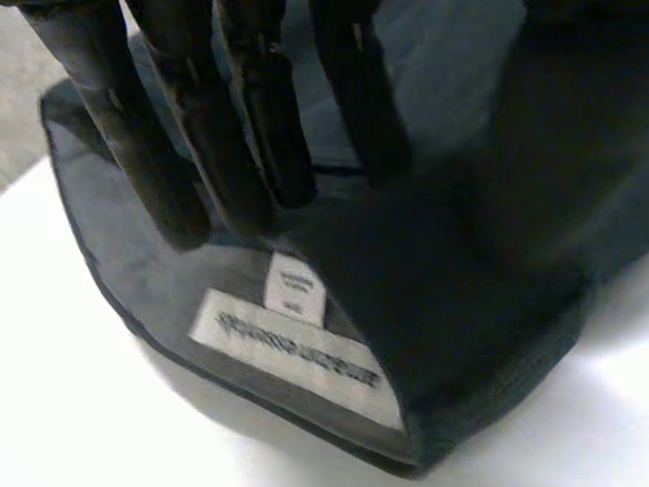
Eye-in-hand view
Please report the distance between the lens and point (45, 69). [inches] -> 27.3 in
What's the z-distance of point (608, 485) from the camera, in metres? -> 0.168 m
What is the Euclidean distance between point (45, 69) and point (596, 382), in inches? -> 29.6 in
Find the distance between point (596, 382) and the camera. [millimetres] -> 194 mm
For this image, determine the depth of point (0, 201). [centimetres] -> 62.9 cm
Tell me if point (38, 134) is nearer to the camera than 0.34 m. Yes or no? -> No
